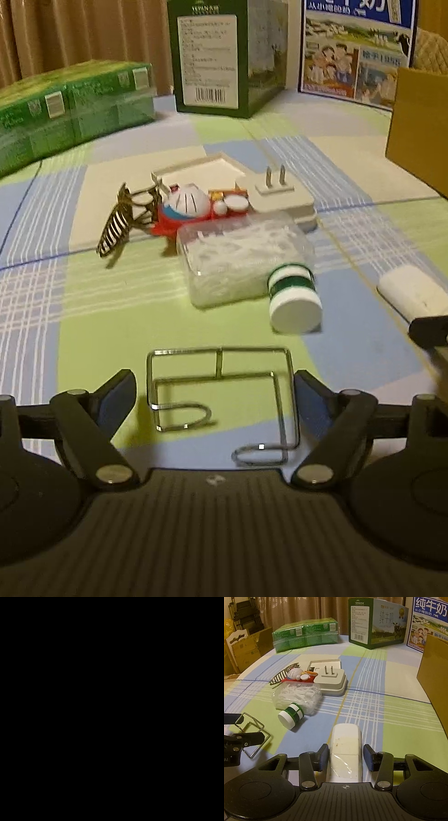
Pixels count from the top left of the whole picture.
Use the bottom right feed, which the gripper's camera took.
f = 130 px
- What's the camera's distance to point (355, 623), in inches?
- 16.3 in
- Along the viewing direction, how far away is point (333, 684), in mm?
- 239 mm
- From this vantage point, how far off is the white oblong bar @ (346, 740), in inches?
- 5.7 in
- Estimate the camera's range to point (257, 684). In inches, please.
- 12.4 in
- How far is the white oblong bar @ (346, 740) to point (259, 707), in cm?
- 20.8 cm
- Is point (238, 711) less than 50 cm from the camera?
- Yes
